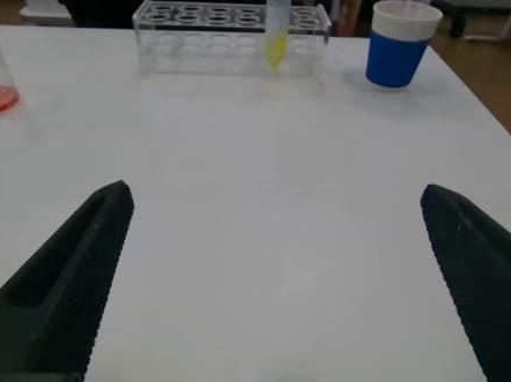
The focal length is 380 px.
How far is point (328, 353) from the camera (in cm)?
23.1
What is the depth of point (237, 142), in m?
0.39
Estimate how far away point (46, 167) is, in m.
0.35
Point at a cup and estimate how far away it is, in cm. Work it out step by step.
Location: (405, 19)
Endpoints: (371, 41), (426, 47)
Span in pixels = √((426 − 371)² + (47 − 41)²) = 55 px
Actual span ≈ 6.4 cm
Depth = focal length × actual span / span in pixels = 380 × 6.4 / 55 = 44.2 cm
